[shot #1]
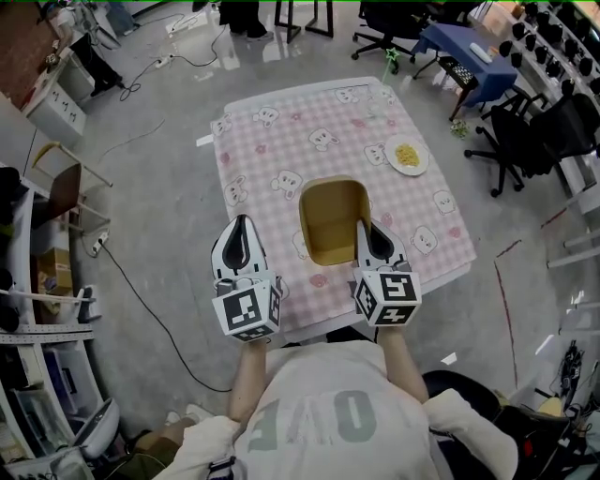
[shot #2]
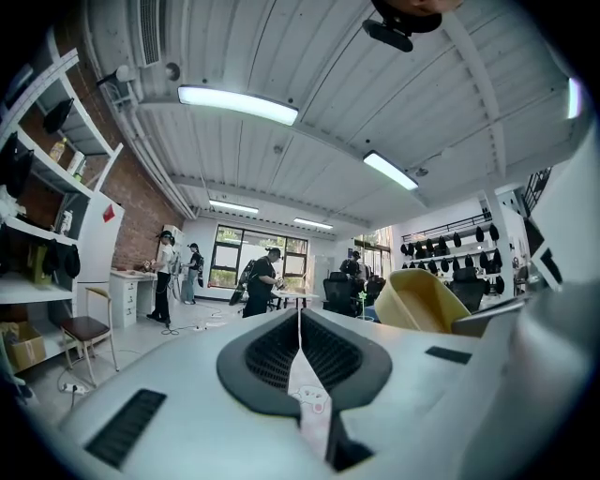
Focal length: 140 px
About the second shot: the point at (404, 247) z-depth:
273 centimetres
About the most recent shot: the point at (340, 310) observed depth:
226 centimetres
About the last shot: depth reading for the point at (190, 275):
327 centimetres
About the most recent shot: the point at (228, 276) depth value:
477 centimetres
